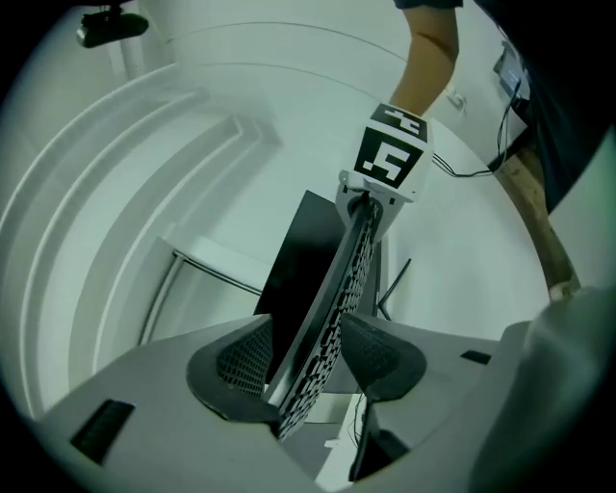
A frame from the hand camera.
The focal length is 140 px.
From the camera's viewpoint, is point x=291, y=173 closer in than point x=282, y=267? Write 1 for yes and 0 for no.
Answer:
0
From the camera's point of view, which is nearer: point x=357, y=345 or point x=212, y=308?
Answer:
point x=357, y=345
Camera distance of point x=436, y=299? Measure in metres. Number only.
Answer:
0.34
Where along the depth axis is point x=439, y=286, counting from the camera? Measure in metres. Number only.
Answer:
0.34
In this picture, how far from the camera is point x=196, y=299? Measure in metres. Number only.
Answer:
0.64
Judging from the image, how far is point x=436, y=299 from point x=357, y=345? Measure in metres. Number only.
Answer:
0.47
Point x=212, y=308 and point x=196, y=299: distance? Measure in metres. Number only.
Answer:
0.10
